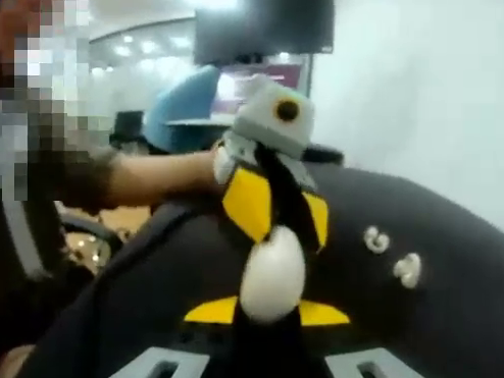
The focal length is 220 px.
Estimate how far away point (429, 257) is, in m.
0.187
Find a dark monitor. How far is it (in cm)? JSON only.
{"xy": [267, 17], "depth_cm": 56.9}
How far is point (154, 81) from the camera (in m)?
2.308
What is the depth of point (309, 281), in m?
0.152
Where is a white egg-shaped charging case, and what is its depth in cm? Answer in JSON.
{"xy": [272, 274], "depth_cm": 9.3}
